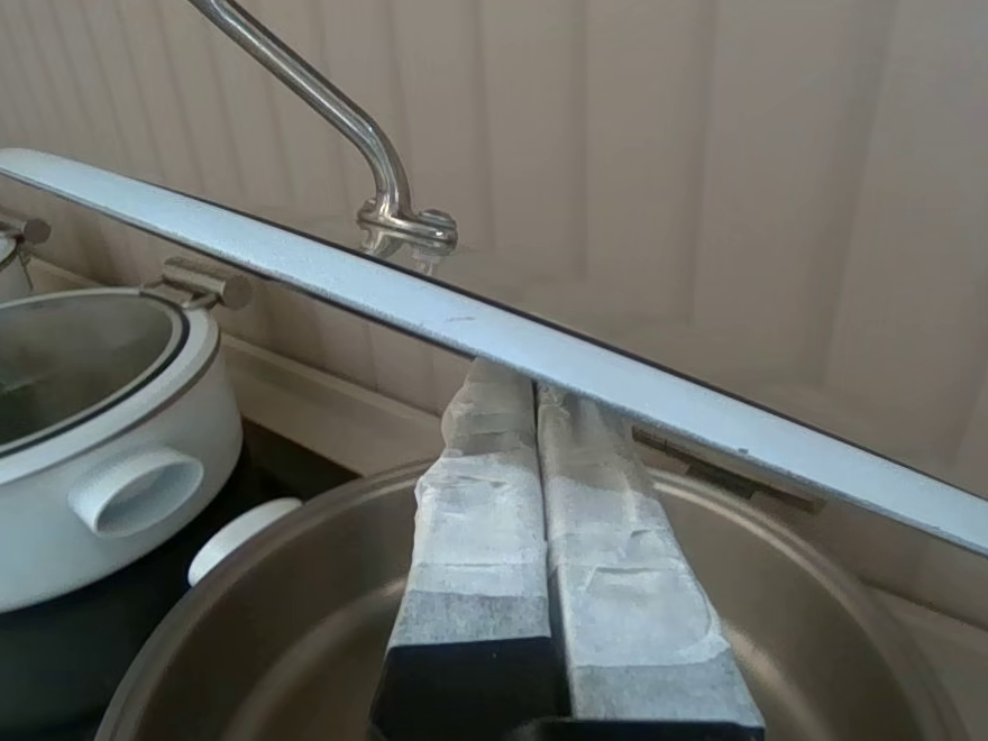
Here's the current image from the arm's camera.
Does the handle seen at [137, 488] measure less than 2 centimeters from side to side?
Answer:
no
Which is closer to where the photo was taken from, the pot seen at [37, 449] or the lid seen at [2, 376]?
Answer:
the pot
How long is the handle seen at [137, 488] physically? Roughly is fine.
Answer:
9 centimeters
